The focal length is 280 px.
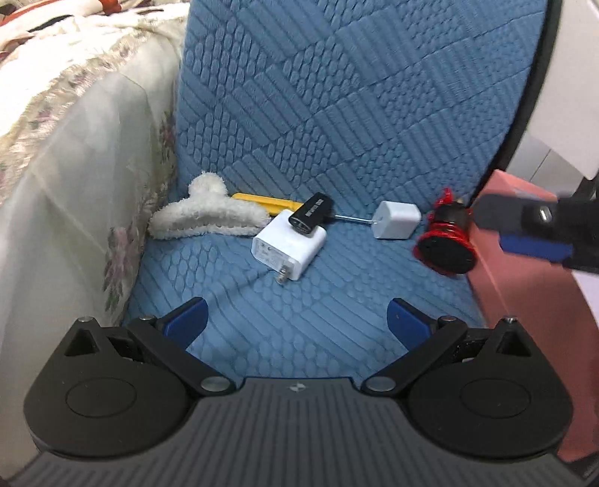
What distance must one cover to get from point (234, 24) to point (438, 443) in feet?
0.807

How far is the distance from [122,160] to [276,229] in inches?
5.55

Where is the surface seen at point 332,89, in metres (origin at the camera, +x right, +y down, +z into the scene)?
(0.025, -0.120, 0.203)

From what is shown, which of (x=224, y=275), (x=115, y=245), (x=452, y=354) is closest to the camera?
(x=452, y=354)

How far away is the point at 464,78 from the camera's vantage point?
0.612 ft

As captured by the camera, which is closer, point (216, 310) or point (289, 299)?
point (216, 310)

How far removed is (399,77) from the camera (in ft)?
0.635

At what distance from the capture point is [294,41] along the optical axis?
0.577 feet

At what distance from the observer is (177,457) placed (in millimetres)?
36

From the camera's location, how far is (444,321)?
0.094 metres

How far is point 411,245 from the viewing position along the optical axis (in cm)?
30.6

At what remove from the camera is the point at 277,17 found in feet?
0.527

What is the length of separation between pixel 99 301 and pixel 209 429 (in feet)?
0.437

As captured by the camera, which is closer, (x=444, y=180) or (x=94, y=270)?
(x=94, y=270)

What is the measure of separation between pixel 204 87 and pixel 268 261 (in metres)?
0.158

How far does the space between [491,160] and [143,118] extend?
33.2 centimetres

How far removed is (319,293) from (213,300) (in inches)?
3.66

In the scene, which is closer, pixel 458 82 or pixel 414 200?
pixel 458 82

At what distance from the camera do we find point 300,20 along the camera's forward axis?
164 mm

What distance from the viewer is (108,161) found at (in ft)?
0.474

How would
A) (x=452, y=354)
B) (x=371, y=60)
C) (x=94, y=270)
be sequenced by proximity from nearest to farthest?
(x=452, y=354)
(x=94, y=270)
(x=371, y=60)

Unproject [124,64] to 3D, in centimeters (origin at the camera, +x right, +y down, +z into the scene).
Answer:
(-15.5, -15.3, 17.6)

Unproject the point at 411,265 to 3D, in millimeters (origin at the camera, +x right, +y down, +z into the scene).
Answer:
(123, 30, 295)
